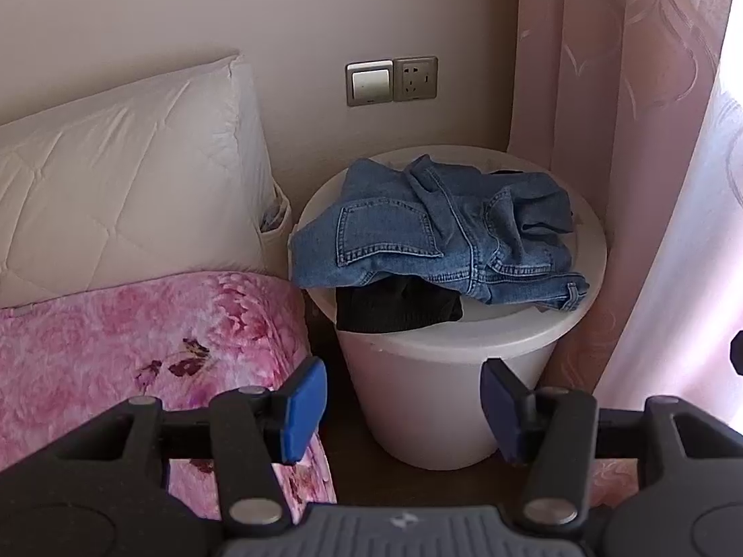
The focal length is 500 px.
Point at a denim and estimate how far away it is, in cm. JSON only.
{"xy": [471, 232], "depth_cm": 64.4}
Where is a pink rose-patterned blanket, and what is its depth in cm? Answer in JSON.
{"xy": [89, 347], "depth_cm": 62.2}
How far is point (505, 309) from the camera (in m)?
0.667
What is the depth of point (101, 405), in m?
0.554
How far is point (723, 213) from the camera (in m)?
0.436
